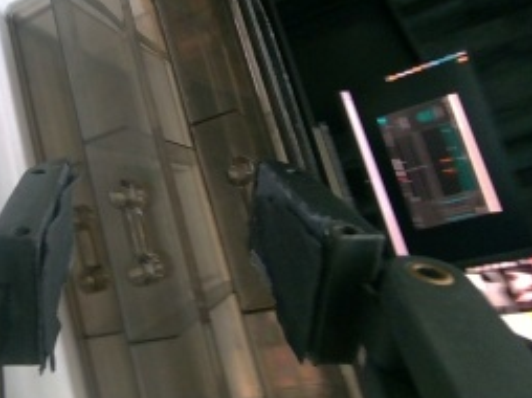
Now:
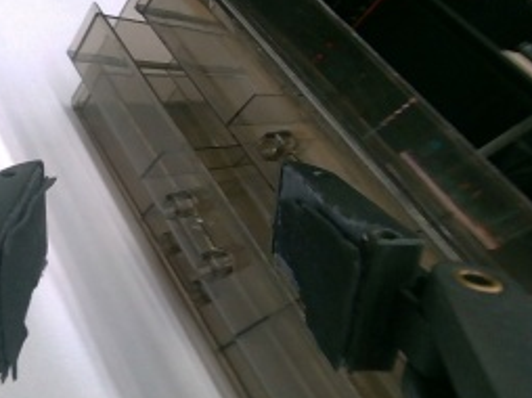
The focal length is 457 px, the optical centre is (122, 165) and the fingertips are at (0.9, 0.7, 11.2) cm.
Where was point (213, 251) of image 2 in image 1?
[149, 255]
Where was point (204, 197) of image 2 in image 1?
[150, 191]
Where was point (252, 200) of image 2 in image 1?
[182, 206]
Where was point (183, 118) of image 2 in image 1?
[143, 95]
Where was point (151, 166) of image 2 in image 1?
[104, 135]
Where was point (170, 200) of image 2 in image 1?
[124, 185]
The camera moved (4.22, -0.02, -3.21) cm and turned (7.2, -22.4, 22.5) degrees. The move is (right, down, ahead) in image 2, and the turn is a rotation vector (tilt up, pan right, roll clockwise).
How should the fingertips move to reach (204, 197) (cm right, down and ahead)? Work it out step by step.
Same point in image 1: (150, 191)
Lens distortion: small
With the camera's turn undone = (150, 191) rotated by (-7.2, 22.4, -22.5) degrees = (363, 202)
Parallax in x = 363 - 204 = 159 px
Pixels from centre = 363 - 122 = 241 px
Depth = (focal length * move right - pixels from centre * move ahead) / parallax = (457 * 4.22 - 241 * (-3.21)) / 159 = (1928.54 - (-773.61)) / 159 = 2702.15 / 159 = 17.0 cm
Right of the camera = (x - centre x) * depth / focal length = (204 - 122) * 17.0 / 457 = 3.1 cm
Down from the camera = (y - centre y) * depth / focal length = (197 - 165) * 17.0 / 457 = 1.2 cm
Offset = (right, down, depth) - fingertips = (3.1, 1.2, 17.0) - (0.9, 0.7, 11.2) = (2.2, 0.5, 5.8) cm
Between the fingers? no
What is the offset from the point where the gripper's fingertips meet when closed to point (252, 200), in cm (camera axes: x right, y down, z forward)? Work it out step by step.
Same point in image 1: (182, 206)
Lens distortion: small
With the camera's turn undone = (182, 206) rotated by (-7.2, 22.4, -22.5) degrees = (409, 205)
Parallax in x = 409 - 252 = 157 px
Pixels from centre = 409 - 122 = 287 px
Depth = (focal length * move right - pixels from centre * move ahead) / parallax = (457 * 4.22 - 287 * (-3.21)) / 157 = (1928.54 - (-921.27)) / 157 = 2849.81 / 157 = 18.2 cm
Right of the camera = (x - centre x) * depth / focal length = (252 - 122) * 18.2 / 457 = 5.2 cm
Down from the camera = (y - centre y) * depth / focal length = (200 - 165) * 18.2 / 457 = 1.4 cm
Offset = (right, down, depth) - fingertips = (5.2, 1.4, 18.2) - (0.9, 0.7, 11.2) = (4.3, 0.7, 7.0) cm
Between the fingers? no
